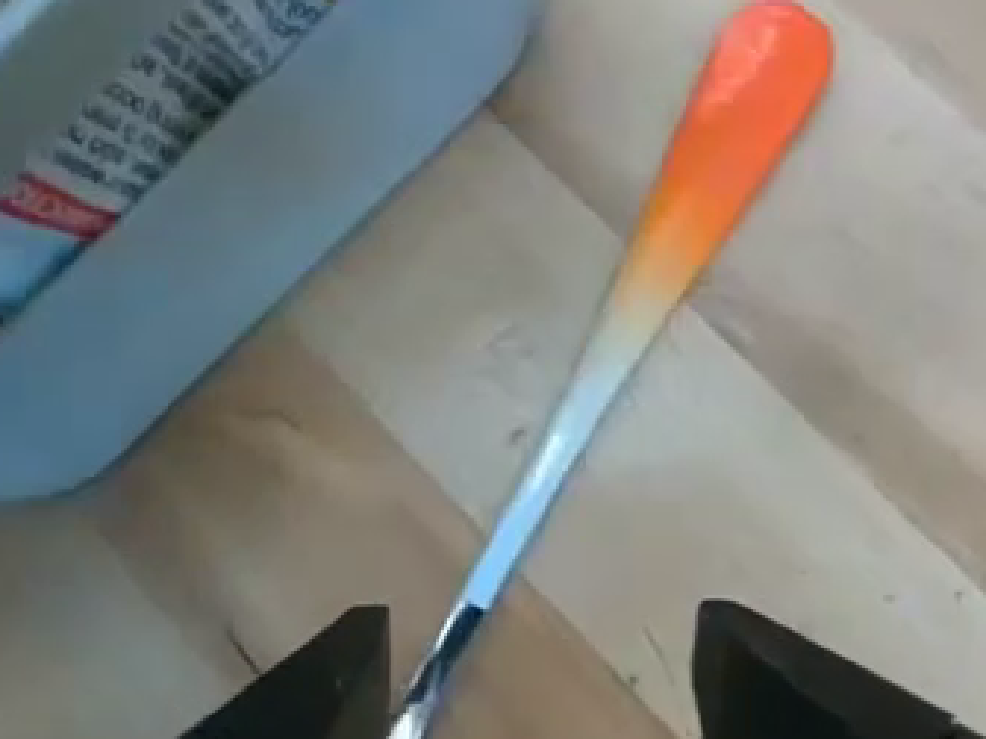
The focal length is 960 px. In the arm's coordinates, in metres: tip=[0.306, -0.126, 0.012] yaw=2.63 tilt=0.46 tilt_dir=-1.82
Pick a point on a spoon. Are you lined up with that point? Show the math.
Spoon: at (766, 69)
Spot straight below the gripper: (554, 627)
Offset right in the picture ≈ 0.031 m
Offset up in the picture ≈ 0.078 m
Picture right, in the arm's axes = (cos(yaw), sin(yaw)) = (cos(2.63), sin(2.63)) = (-0.872, 0.490)
Picture up, in the arm's axes = (-sin(yaw), cos(yaw)) = (-0.490, -0.872)
Move = offset right * picture right + offset up * picture up = 0.031 * (-0.872, 0.490) + 0.078 * (-0.490, -0.872) = (-0.065, -0.053) m
New position = tip + move = (0.306, -0.126) + (-0.065, -0.053) = (0.241, -0.179) m
Length of the move = sqrt((-0.065)^2 + (-0.053)^2) = 0.084 m
Lined up (within 0.02 m)? 0.084 >= 0.02, so no
